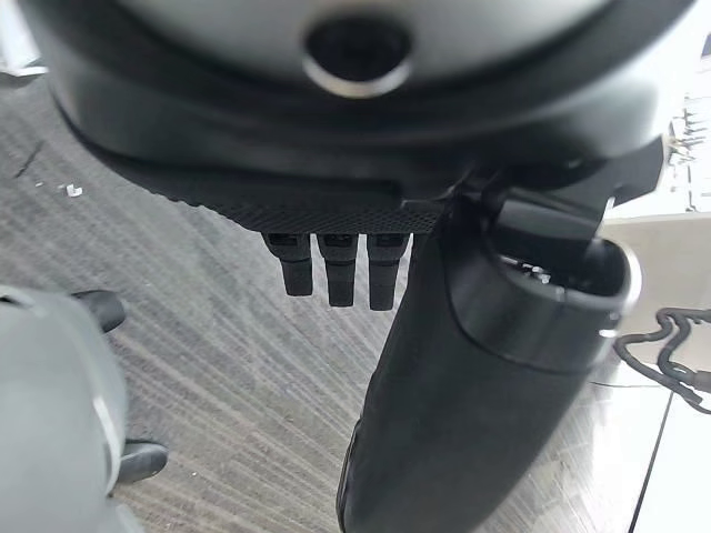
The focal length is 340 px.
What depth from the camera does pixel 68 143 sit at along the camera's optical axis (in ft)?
1.415

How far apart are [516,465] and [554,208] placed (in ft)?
0.189

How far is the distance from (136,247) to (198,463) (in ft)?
1.198

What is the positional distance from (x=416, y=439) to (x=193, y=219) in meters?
0.545

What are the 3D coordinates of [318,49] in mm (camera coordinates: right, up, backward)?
(-8, 35, -52)

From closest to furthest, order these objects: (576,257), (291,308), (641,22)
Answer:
(641,22)
(576,257)
(291,308)

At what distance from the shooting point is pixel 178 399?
53.4 centimetres

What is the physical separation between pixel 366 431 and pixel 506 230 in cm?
6.6

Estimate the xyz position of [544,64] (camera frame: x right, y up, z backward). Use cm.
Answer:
(2.6, 3.2, -5.0)

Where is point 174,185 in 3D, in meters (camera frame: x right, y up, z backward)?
(-0.038, 0.018, -0.065)

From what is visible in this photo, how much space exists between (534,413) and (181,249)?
55.9cm

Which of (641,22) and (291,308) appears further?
(291,308)

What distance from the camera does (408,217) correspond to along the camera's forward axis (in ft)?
0.255

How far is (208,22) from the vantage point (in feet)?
0.169

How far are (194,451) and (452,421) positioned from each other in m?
0.627

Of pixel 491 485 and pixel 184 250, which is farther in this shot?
pixel 184 250

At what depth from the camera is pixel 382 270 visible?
16.1cm

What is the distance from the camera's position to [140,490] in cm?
51.4

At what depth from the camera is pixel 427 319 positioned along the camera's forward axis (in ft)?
0.234

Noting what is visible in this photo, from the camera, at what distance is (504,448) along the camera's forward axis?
0.246 ft

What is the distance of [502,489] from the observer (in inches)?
3.20

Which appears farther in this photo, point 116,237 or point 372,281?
point 116,237

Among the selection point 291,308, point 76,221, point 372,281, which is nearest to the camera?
point 372,281
